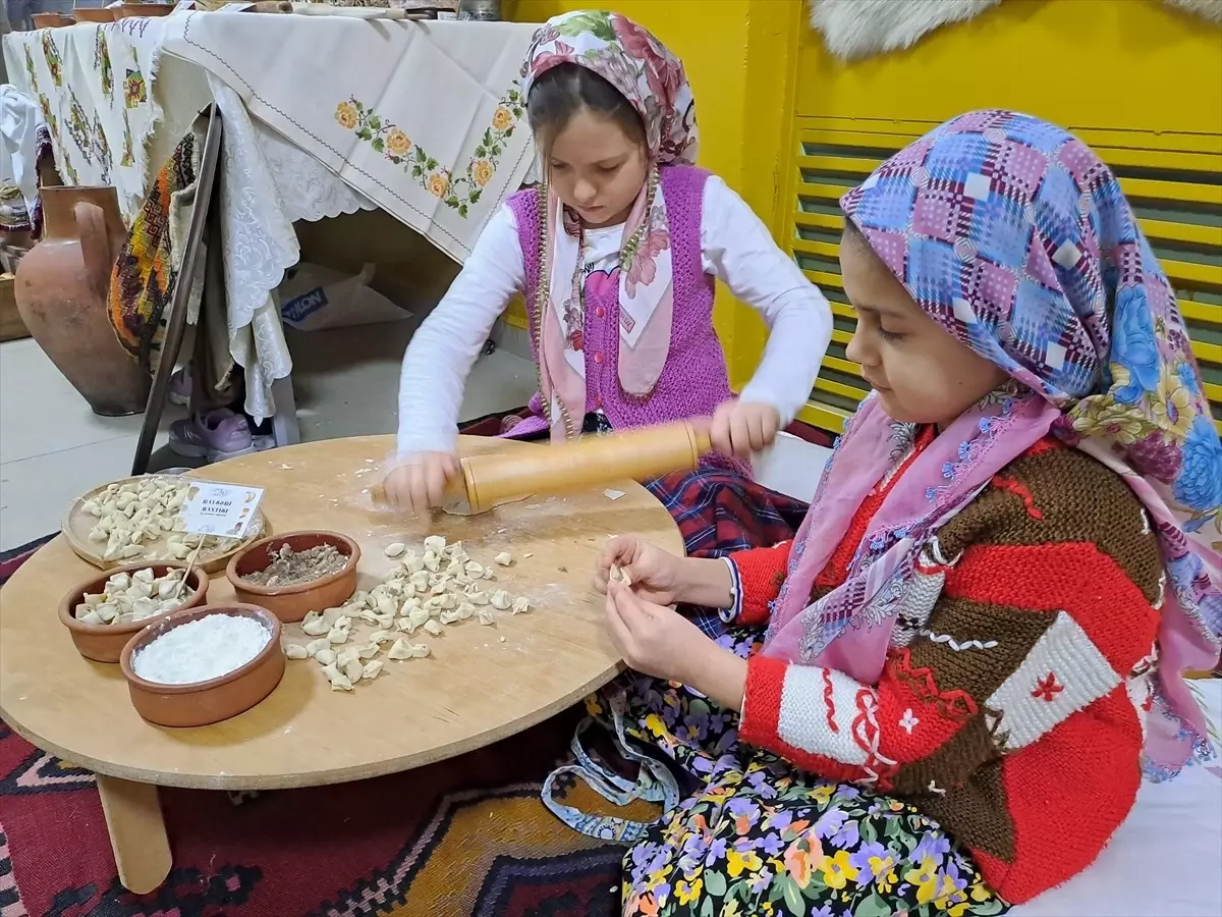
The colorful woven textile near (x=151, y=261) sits 88.1 in from the camera.
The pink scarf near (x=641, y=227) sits 61.6 in from the camera.
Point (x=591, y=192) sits 57.4 in from the camera.
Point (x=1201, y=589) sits 41.1 in from the camera.
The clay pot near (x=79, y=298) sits 98.9 in from the camera.
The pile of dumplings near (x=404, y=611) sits 47.9 in from the camera.
